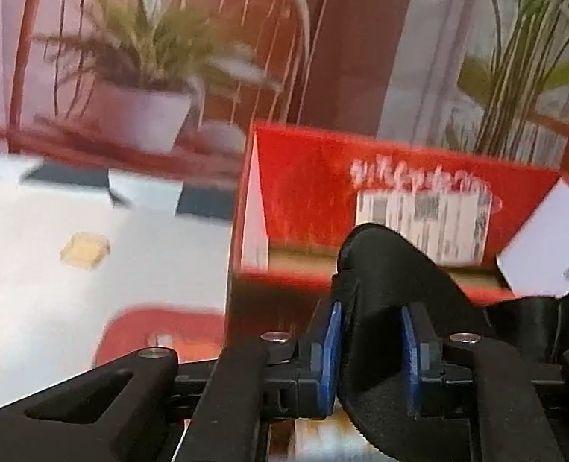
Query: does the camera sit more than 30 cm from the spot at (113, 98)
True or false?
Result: True.
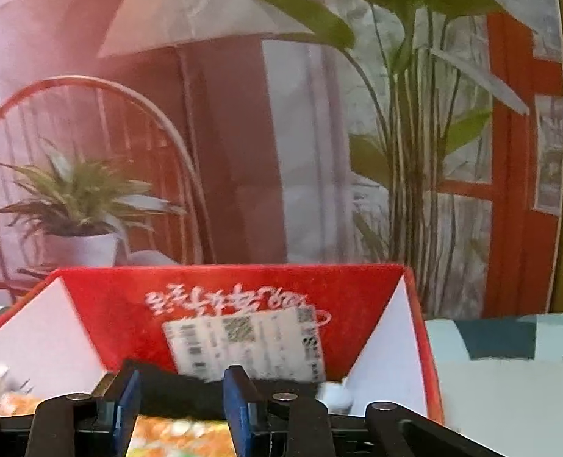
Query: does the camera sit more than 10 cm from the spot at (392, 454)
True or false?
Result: False.
